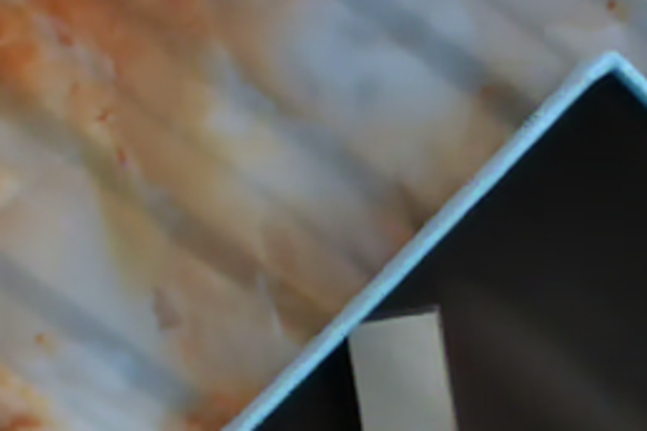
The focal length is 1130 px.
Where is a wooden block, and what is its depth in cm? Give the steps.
Position in the image: (399, 352)
Edge pixels: (361, 426), (453, 412)
Apparent size = √((453 - 361)² + (426 - 412)²) = 93 px
Actual size ≈ 2.4 cm
Depth = focal length × actual size / apparent size = 1130 × 2.4 / 93 = 29.2 cm
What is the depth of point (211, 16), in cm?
30.4
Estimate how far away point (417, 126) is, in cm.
30.6
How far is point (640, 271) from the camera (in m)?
0.306
